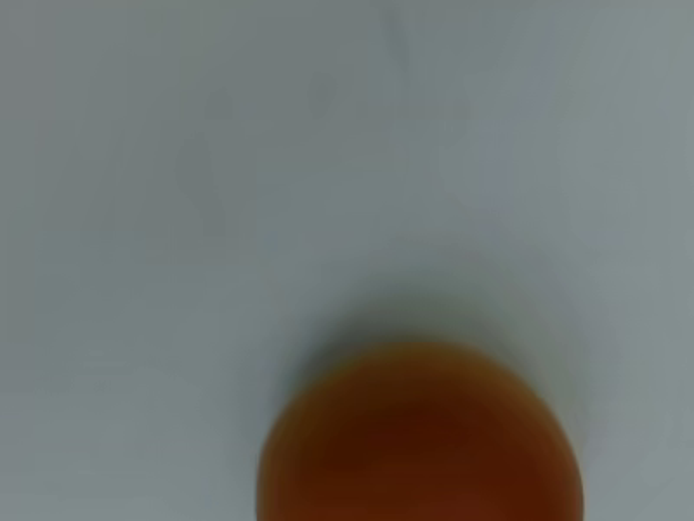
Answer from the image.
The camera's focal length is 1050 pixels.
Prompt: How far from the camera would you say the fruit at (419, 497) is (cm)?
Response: 20.2

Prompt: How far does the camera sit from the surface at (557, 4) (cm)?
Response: 20.1

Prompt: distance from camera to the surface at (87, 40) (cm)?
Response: 21.0

